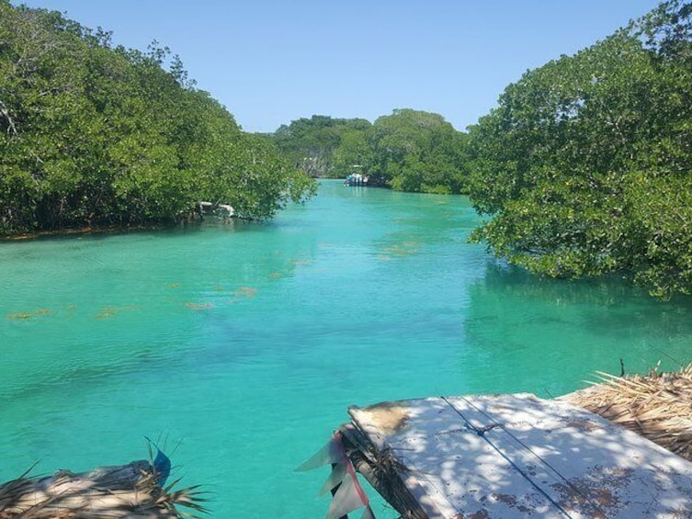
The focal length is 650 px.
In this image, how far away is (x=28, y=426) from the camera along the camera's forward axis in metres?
6.81

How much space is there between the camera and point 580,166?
12.6 meters

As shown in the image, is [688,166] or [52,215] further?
[52,215]

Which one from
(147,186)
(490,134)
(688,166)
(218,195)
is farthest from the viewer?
(218,195)

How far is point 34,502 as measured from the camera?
8.88 ft

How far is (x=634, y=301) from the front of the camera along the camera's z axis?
39.4 feet

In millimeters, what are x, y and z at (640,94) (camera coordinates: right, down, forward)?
(5544, -3109, 12176)

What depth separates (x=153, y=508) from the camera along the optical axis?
2835 mm

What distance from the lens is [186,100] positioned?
2786cm

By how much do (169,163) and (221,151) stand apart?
346cm

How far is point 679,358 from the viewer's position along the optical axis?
8825 mm

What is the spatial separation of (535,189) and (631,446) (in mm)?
10104

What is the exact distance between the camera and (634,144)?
11996mm

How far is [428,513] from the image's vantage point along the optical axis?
2650 mm

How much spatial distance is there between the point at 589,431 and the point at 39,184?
55.3 feet

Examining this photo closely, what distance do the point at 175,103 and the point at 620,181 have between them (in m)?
19.2

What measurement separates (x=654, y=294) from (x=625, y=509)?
27.1 ft

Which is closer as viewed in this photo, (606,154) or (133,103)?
(606,154)

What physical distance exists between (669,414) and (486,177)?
11778 millimetres

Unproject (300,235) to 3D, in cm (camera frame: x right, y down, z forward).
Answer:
(-152, -81, 2192)

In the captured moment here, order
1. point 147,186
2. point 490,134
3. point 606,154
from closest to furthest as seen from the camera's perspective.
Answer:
point 606,154 → point 490,134 → point 147,186

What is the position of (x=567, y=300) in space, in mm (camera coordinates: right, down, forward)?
(4229, 790, 12372)

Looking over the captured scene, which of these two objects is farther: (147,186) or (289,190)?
(289,190)
